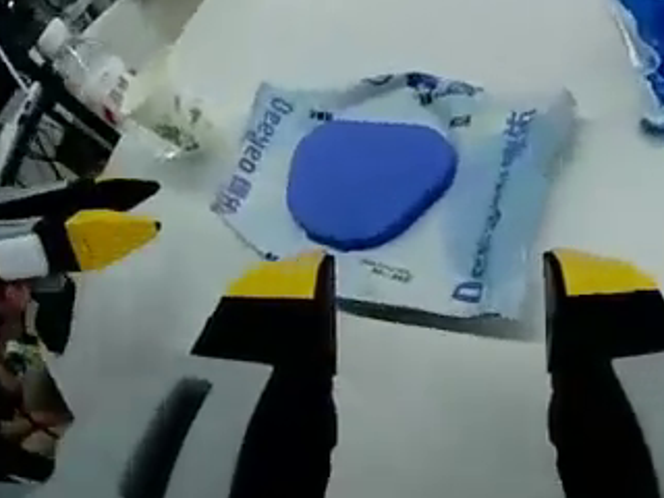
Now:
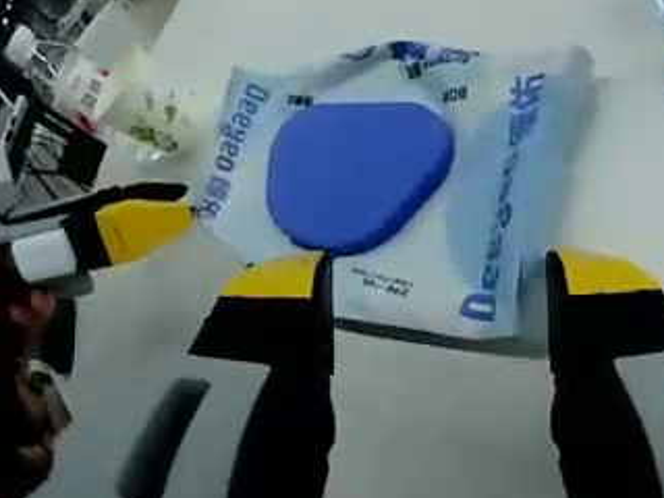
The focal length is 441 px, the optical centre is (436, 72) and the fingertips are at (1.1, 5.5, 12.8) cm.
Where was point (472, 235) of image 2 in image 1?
[465, 235]
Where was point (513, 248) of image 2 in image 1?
[499, 246]
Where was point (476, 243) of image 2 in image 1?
[468, 242]
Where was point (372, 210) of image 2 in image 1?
[381, 213]
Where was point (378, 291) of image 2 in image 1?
[384, 278]
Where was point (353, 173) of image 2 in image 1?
[368, 181]
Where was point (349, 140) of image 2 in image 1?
[364, 152]
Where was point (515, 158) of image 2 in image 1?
[506, 176]
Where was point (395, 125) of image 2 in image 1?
[405, 143]
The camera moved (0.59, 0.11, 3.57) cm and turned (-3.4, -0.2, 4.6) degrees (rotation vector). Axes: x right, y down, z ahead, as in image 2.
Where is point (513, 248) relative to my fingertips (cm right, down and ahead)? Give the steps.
In image 1: (499, 246)
Lens distortion: small
With the camera's turn undone = (499, 246) rotated by (3.4, 0.2, -4.6) degrees = (512, 211)
Parallax in y = 211 - 248 = -37 px
Pixels from centre = 211 - 72 = 139 px
Depth = (focal length * move down - pixels from centre * move ahead) / parallax = (441 * 0.11 - 139 * 3.57) / (-37) = (48.51 - 496.23) / (-37) = -447.72 / (-37) = 12.1 cm
Right of the camera: about 2.3 cm
Down from the camera: about 5.2 cm
From the fingertips = (right, down, depth) - fingertips = (2.3, 5.2, 12.1) - (1.1, 5.5, 12.8) = (1.2, -0.3, -0.7) cm
Between the fingers? yes
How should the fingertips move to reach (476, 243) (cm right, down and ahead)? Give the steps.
In image 1: (468, 242)
Lens distortion: small
With the camera's turn undone = (468, 242) rotated by (3.4, 0.2, -4.6) degrees = (481, 210)
Parallax in y = 210 - 243 = -33 px
Pixels from centre = 210 - 72 = 138 px
Depth = (focal length * move down - pixels from centre * move ahead) / parallax = (441 * 0.11 - 138 * 3.57) / (-33) = (48.51 - 492.66) / (-33) = -444.15 / (-33) = 13.5 cm
Right of the camera: about 1.3 cm
Down from the camera: about 5.6 cm
From the fingertips = (right, down, depth) - fingertips = (1.3, 5.6, 13.5) - (1.1, 5.5, 12.8) = (0.2, 0.1, 0.7) cm
Between the fingers? maybe
